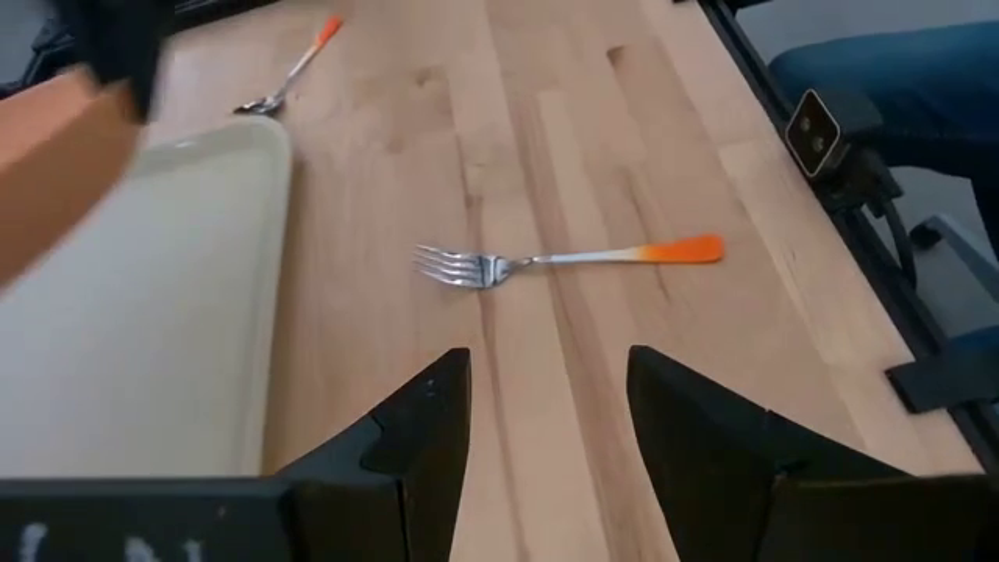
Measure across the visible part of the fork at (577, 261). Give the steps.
Physical size ≈ 20.6 cm
Edge pixels: (417, 268), (721, 256)
Size in pixels = sqrt((721 - 417)^2 + (268 - 256)^2) = 304 px
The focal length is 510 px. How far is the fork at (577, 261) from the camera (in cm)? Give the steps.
Depth = focal length * physical size / size in pixels = 510 * 20.6 / 304 = 34.6 cm
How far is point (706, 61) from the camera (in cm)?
40.8
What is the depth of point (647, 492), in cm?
26.7
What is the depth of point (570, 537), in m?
0.27
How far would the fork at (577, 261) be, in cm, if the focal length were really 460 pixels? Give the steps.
Depth = focal length * physical size / size in pixels = 460 * 20.6 / 304 = 31.2 cm
